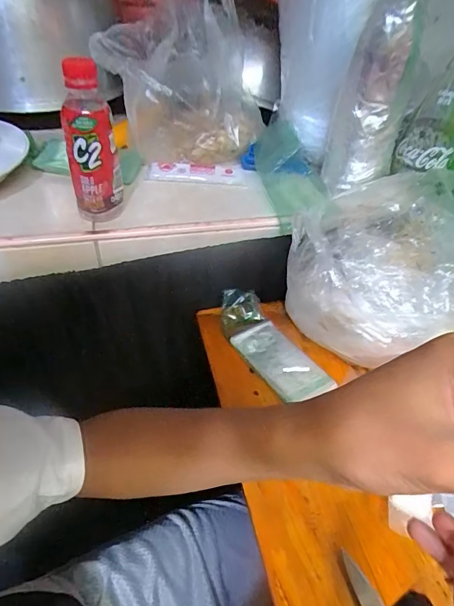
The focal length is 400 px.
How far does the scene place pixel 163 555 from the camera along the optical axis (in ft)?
1.587

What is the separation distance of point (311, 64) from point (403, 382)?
1.532 ft

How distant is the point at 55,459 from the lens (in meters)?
0.299

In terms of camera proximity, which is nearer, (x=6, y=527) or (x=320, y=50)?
(x=6, y=527)

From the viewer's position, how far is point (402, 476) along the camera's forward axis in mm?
165

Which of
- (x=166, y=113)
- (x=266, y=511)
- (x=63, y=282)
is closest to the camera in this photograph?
(x=266, y=511)

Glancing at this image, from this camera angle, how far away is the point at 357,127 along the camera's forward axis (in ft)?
1.522

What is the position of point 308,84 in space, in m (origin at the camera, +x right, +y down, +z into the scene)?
(0.106, -0.284, 0.532)

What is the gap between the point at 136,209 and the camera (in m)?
0.484

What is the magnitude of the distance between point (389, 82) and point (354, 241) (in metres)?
0.165

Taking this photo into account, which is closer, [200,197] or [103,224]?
[103,224]

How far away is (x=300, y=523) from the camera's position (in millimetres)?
355

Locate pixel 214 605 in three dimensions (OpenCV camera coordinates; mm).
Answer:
(-15, 367, 465)

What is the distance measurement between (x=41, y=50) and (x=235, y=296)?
410 millimetres

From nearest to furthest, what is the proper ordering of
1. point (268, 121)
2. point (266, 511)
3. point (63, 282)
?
point (266, 511), point (63, 282), point (268, 121)

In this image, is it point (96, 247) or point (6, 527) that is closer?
point (6, 527)

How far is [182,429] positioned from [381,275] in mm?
282

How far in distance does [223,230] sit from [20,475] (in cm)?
32.4

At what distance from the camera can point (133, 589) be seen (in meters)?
0.446

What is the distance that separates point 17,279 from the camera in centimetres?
42.5

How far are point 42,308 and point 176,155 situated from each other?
28.5 centimetres

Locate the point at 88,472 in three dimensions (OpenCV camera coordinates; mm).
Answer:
(-110, 135, 310)

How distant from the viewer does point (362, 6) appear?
45.9cm
